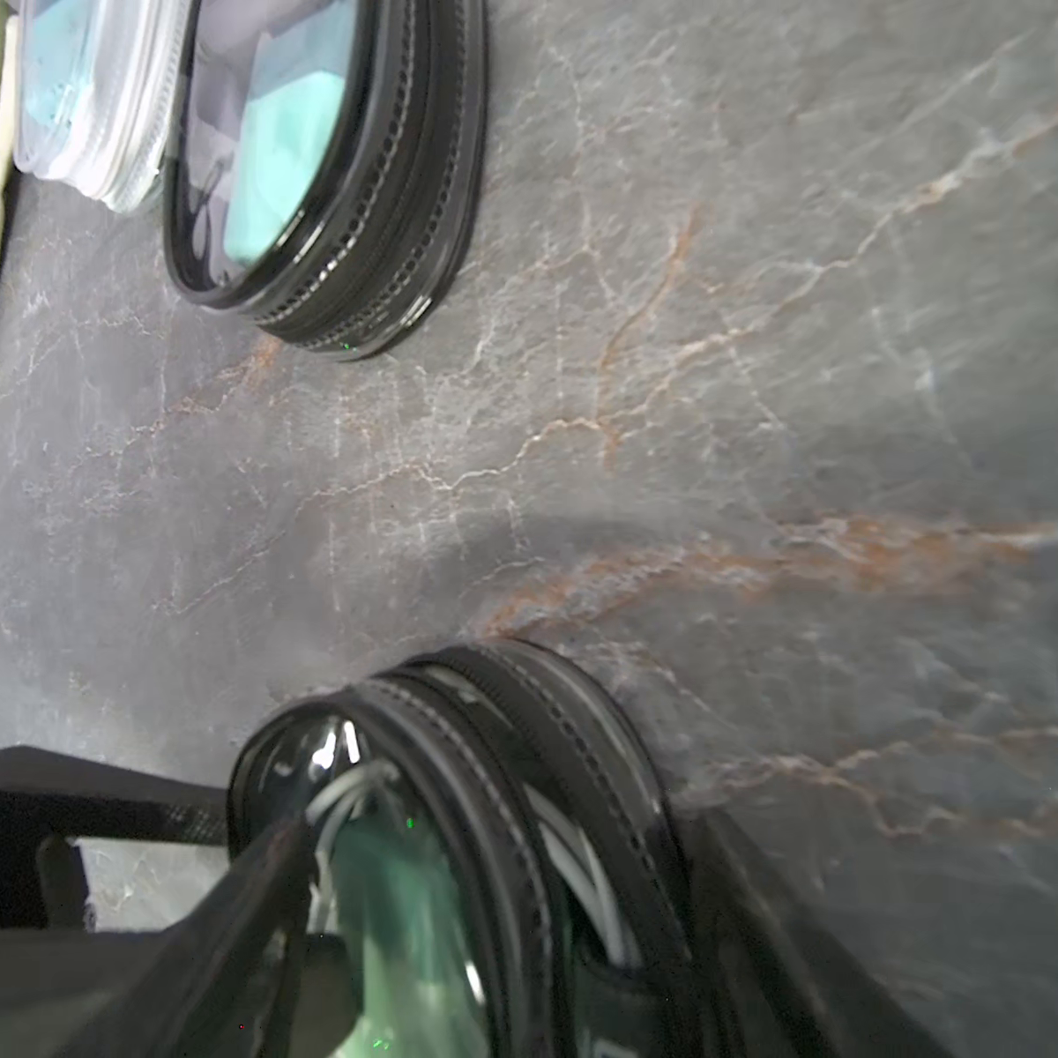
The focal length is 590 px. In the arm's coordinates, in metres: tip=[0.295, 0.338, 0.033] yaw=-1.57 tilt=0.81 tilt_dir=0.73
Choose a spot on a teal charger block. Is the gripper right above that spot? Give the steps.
Teal charger block: at (406, 915)
Spot straight below the gripper: (498, 852)
Offset right in the image ≈ -0.011 m
Offset up in the image ≈ -0.008 m
Image right, in the arm's axes = (cos(yaw), sin(yaw)) = (cos(-1.57), sin(-1.57)) = (0.001, -1.000)
Image up, in the arm's axes = (-sin(yaw), cos(yaw)) = (1.000, 0.001)
Move = offset right × image right + offset up × image up = -0.011 × (0.001, -1.000) + (-0.008) × (1.000, 0.001) = (-0.008, 0.011) m
Goal = tip + move = (0.295, 0.338) + (-0.008, 0.011) = (0.287, 0.349) m
Length of the move = √((-0.008)² + 0.011²) = 0.014 m
Lined up (within 0.02 m)? 0.014 < 0.02, so yes
